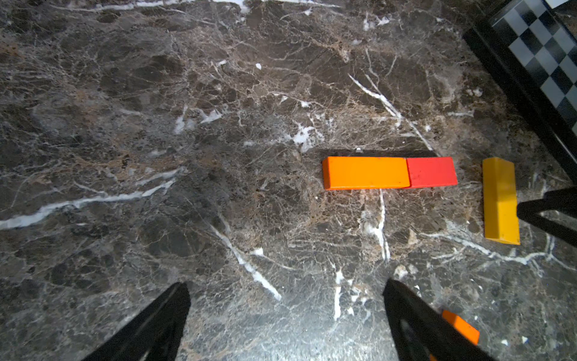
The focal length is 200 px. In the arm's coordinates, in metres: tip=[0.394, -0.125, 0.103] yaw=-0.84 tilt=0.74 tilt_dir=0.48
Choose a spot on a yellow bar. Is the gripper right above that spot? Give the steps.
Yellow bar: pixel (499, 191)
Spot straight below the gripper: (261, 262)
Gap right in the picture ≈ 0.268 m
Gap up in the picture ≈ 0.065 m
Picture right, in the arm's axes = (cos(yaw), sin(yaw)) = (cos(-0.84), sin(-0.84)) = (0.667, -0.745)
Picture up, in the arm's axes = (-sin(yaw), cos(yaw)) = (0.745, 0.667)
Move = gap right × picture right + gap up × picture up = 0.268 × (0.667, -0.745) + 0.065 × (0.745, 0.667) = (0.227, -0.156) m
Target = tip + move = (0.394, -0.125) + (0.227, -0.156) = (0.621, -0.281) m
Distance to move = √(0.227² + (-0.156)²) = 0.275 m
Lined up (within 0.02 m)? 0.275 ≥ 0.02, so no
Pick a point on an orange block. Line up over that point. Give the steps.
Orange block: pixel (347, 172)
Spot straight below the gripper: (261, 262)
Gap right in the picture ≈ 0.079 m
Gap up in the picture ≈ 0.076 m
Picture right, in the arm's axes = (cos(yaw), sin(yaw)) = (cos(-0.84), sin(-0.84)) = (0.667, -0.745)
Picture up, in the arm's axes = (-sin(yaw), cos(yaw)) = (0.745, 0.667)
Move = gap right × picture right + gap up × picture up = 0.079 × (0.667, -0.745) + 0.076 × (0.745, 0.667) = (0.109, -0.008) m
Target = tip + move = (0.394, -0.125) + (0.109, -0.008) = (0.503, -0.133) m
Distance to move = √(0.109² + (-0.008)²) = 0.109 m
Lined up before moving (within 0.02 m)? 0.109 ≥ 0.02, so no
